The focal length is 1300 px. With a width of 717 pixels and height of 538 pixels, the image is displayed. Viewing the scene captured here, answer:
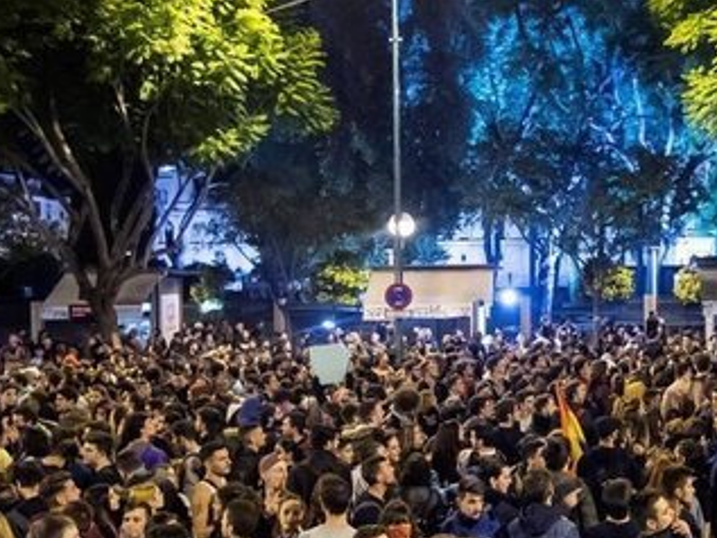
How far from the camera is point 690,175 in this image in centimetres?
4357

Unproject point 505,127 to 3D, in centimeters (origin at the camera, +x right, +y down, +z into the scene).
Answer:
(512, -489, 4518)

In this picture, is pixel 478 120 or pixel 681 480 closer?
pixel 681 480

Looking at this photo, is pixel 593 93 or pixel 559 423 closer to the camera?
pixel 559 423

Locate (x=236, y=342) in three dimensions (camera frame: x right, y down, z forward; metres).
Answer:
(-3.00, 1.83, 32.14)

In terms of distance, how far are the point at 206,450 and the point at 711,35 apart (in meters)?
21.5

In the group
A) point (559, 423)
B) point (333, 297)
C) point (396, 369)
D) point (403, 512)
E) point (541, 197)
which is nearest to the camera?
point (403, 512)

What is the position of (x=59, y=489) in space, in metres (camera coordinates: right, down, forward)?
(-1.81, 1.34, 7.91)

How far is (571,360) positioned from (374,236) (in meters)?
30.6

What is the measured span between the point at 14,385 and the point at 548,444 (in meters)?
10.4

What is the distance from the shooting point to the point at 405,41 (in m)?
45.5

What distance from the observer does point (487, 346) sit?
2630 centimetres

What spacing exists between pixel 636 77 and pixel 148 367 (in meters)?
25.8

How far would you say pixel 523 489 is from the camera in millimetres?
8223

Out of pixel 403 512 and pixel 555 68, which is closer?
pixel 403 512

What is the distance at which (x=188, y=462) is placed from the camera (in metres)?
10.0

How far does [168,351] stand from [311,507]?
61.2 ft

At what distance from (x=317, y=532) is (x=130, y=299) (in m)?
27.3

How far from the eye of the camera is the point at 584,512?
28.7 ft

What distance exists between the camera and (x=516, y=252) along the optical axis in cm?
7105

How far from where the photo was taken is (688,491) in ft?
26.0

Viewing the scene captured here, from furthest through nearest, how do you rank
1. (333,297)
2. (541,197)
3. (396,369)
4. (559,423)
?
(333,297) → (541,197) → (396,369) → (559,423)

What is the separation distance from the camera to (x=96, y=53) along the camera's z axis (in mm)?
24256
